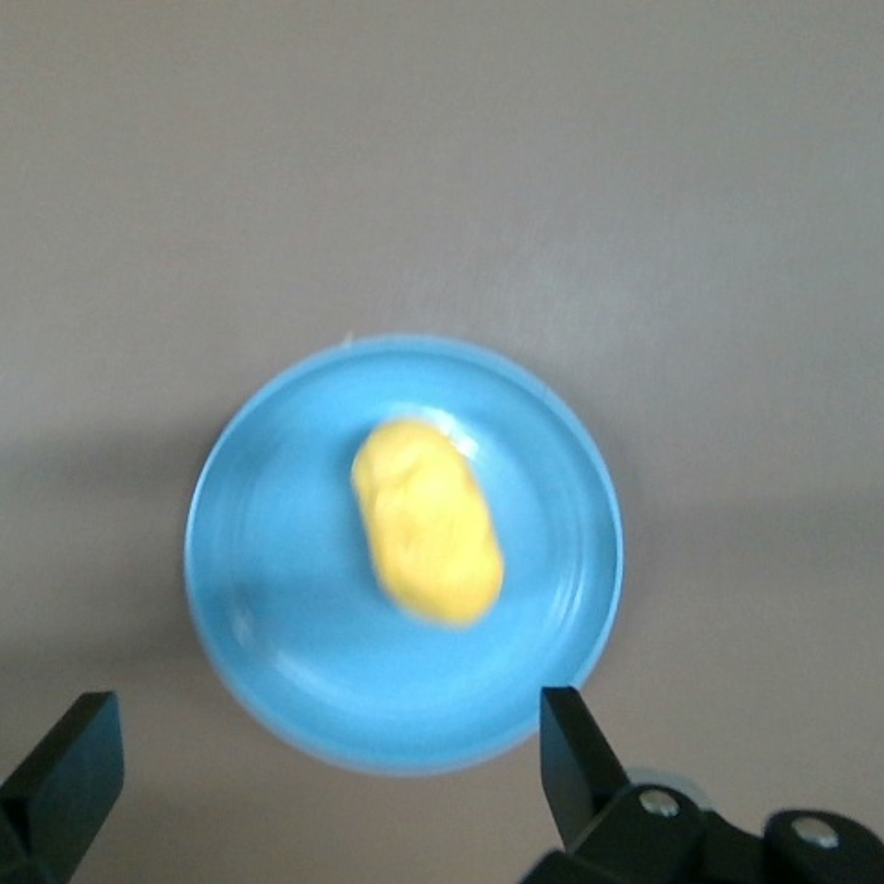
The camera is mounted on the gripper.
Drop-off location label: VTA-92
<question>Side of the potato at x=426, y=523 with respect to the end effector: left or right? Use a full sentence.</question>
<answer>Relative to the end effector, the potato at x=426, y=523 falls on the right.</answer>
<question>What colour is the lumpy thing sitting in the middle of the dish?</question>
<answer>Pale yellow</answer>
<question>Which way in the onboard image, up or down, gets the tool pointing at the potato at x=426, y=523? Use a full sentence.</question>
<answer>In the gripper's camera frame, the direction toward the potato at x=426, y=523 is up.</answer>
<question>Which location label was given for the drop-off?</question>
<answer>The drop-off location label is VTA-92.</answer>
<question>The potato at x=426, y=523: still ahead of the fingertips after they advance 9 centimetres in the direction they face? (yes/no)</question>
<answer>Yes</answer>
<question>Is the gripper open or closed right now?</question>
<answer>The gripper is open, with a wide gap between its two fingers.</answer>
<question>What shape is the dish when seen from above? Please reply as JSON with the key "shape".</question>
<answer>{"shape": "round"}</answer>
